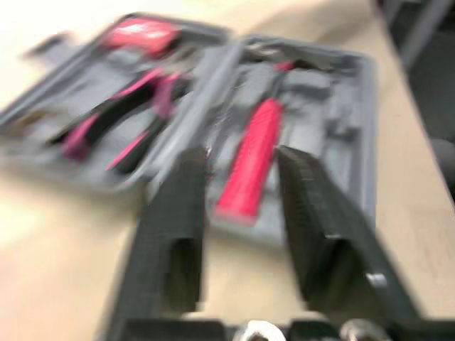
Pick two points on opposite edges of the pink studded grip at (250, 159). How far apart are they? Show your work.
Physical size ≈ 2.3 cm
Edges: (237, 154), (268, 166)
Size in the image = √((268 − 237)² + (166 − 154)²) = 33 px
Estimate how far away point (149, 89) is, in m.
0.230
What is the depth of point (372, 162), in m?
0.189
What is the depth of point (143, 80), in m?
0.228
